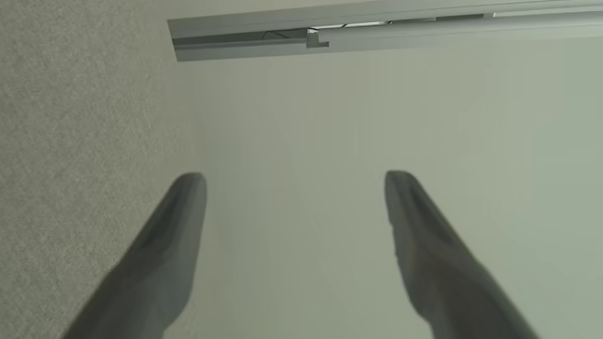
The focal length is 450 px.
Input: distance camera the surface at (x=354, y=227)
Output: Looks like 84.6cm.
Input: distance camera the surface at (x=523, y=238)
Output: Looks like 82.4cm.
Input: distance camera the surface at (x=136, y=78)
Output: Looks like 27.6cm.
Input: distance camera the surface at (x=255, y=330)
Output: Looks like 100.1cm.
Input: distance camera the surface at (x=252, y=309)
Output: Looks like 96.8cm.
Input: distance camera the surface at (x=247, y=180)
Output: Looks like 80.4cm.
